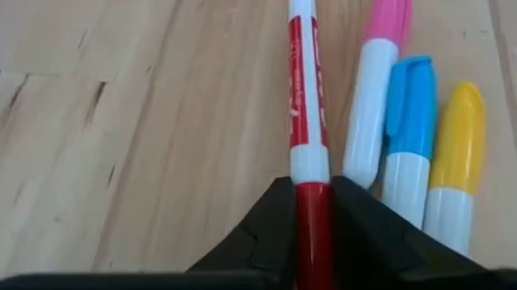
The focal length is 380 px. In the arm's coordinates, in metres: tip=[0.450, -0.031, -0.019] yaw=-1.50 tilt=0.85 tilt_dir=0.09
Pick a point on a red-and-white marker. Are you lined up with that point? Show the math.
Red-and-white marker: pixel (302, 80)
Going straight down, the gripper lands at: (314, 197)
Offset right in the picture ≈ -0.004 m
Offset up in the picture ≈ 0.021 m
Picture right, in the arm's axes = (cos(yaw), sin(yaw)) = (cos(-1.50), sin(-1.50)) = (0.071, -0.997)
Picture up, in the arm's axes = (-sin(yaw), cos(yaw)) = (0.997, 0.071)
Move = offset right * picture right + offset up * picture up = -0.004 * (0.071, -0.997) + 0.021 * (0.997, 0.071) = (0.021, 0.005) m
New position = tip + move = (0.450, -0.031) + (0.021, 0.005) = (0.471, -0.026) m
Distance to move = sqrt(0.021^2 + 0.005^2) = 0.022 m
Lined up (within 0.02 m)? 0.022 >= 0.02, so no
